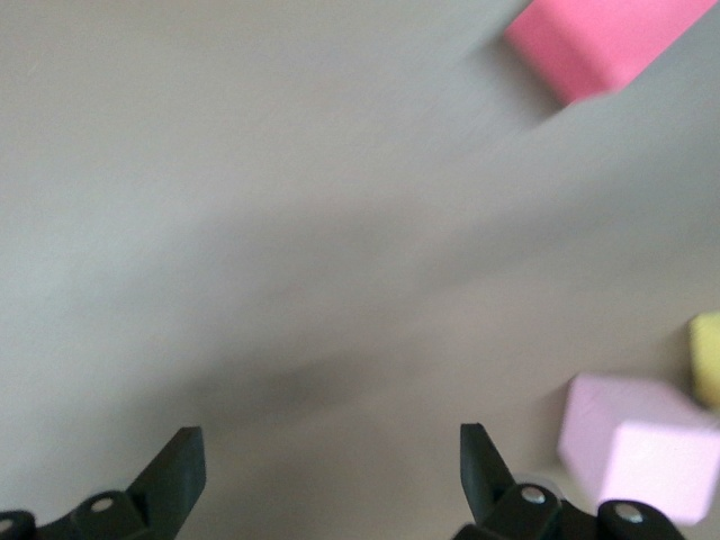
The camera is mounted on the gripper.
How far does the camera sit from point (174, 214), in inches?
Approximately 11.6 in.
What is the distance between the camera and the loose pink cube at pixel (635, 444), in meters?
Approximately 0.246 m.
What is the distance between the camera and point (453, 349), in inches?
Approximately 12.0 in.
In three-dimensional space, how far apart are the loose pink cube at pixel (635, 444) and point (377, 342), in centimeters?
Approximately 16.5 cm.
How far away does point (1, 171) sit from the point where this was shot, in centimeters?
Approximately 29.4 cm.
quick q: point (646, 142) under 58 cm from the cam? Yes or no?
Yes.
